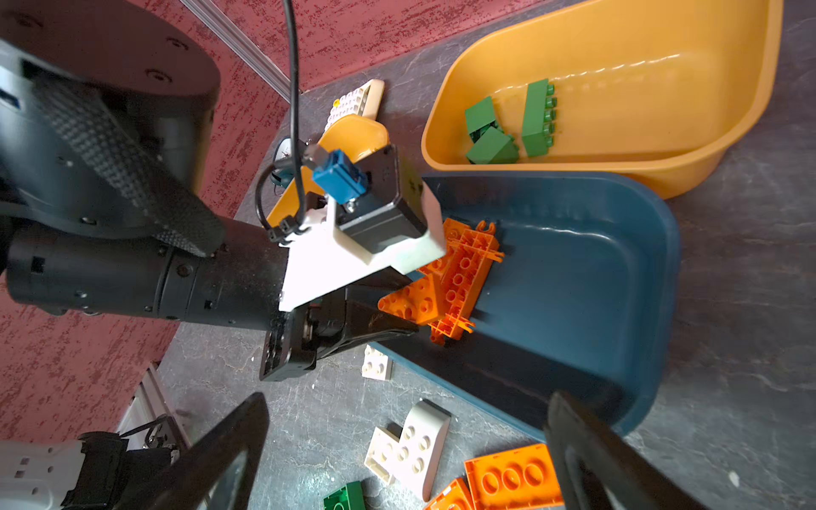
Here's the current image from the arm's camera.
Prompt: Relative to the gripper's current aim, how far over and up or down is the yellow tray at pixel (658, 71)? (in metres) No need to be exact. Leave out the unit. Positive means right and down.
Response: [+0.23, -0.11]

Prompt: Relative to my gripper, is the white block at pixel (378, 364) on the left or the right?
Response: left

Prompt: Estimate the left/right move needed to align the gripper with the green brick at pixel (494, 149). (in metres) No need to be exact. Leave out the unit. Positive means right.
Response: +0.09

Prompt: Distance of the yellow tray at pixel (658, 71) from the lens? (in metres) No need to be exact. Leave out the unit.
Response: 0.26

Prompt: What's the offset between my fingertips and the orange brick at pixel (511, 479), per axis of my own frame? (in metres) No need to be exact. Leave out the unit. Count right and down and forward as positive.
Response: [+0.08, +0.14, +0.05]

